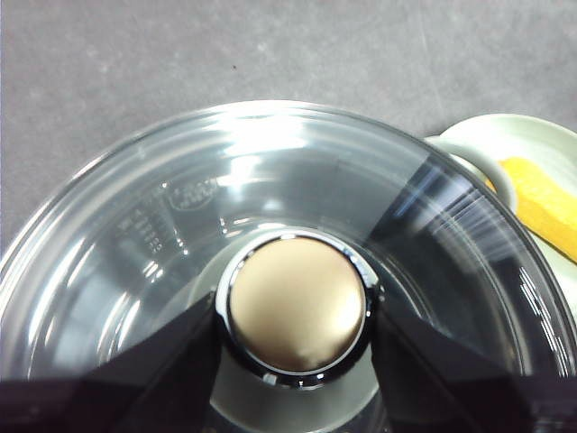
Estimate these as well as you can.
Which sits in front relative to the camera, pixel (475, 218) or pixel (461, 90)?
a: pixel (475, 218) b: pixel (461, 90)
a
Which sits in front relative to the camera, pixel (35, 124) or pixel (299, 277)?
a: pixel (35, 124) b: pixel (299, 277)
b
Which sits in front relative to the camera, pixel (335, 379) or pixel (315, 83)?
a: pixel (335, 379) b: pixel (315, 83)
a
What distance separates pixel (380, 54) from the camera?
a: 186.0 inches b: 38.7 inches c: 84.9 inches d: 17.7 inches
d
What's the spatial distance between pixel (335, 379) and pixel (299, 277)? (in inches)
1.0 inches.
